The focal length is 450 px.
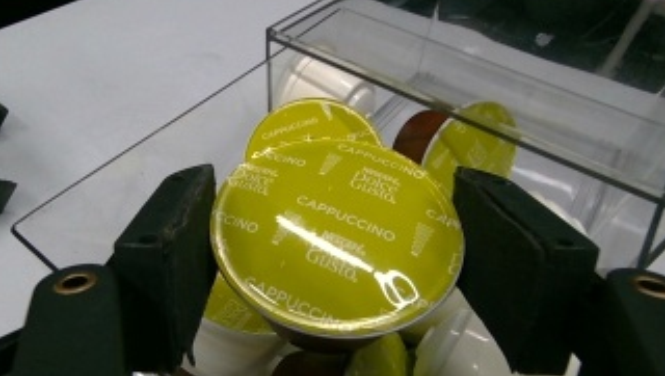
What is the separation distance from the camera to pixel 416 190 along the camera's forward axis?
9.1 cm

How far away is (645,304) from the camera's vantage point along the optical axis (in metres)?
0.064

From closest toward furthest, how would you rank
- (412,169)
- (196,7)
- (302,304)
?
1. (302,304)
2. (412,169)
3. (196,7)

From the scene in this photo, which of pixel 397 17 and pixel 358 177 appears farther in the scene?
pixel 397 17

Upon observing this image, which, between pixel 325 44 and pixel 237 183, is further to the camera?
pixel 325 44

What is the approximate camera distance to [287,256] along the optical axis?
3.08 inches

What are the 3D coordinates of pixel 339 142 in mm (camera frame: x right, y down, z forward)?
(1, -10, 99)

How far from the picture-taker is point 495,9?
1.001ft

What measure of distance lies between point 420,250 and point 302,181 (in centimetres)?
2.6

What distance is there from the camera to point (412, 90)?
16.2cm

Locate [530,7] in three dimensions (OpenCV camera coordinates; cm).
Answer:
(12.4, -11.4, 29.3)

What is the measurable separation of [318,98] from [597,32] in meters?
0.204

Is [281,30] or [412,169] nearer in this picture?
[412,169]

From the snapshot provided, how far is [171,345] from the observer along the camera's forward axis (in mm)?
69

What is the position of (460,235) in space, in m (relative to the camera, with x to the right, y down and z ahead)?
(0.023, 0.009, 0.086)

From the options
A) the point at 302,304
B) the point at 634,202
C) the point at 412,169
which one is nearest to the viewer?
the point at 302,304

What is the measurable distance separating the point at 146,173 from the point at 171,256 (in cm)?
9.6

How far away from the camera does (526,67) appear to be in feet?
1.044

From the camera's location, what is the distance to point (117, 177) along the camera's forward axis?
5.62 inches

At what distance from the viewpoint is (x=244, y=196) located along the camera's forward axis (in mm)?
87

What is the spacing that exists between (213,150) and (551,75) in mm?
245

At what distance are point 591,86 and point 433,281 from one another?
0.920ft

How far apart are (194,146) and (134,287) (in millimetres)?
104
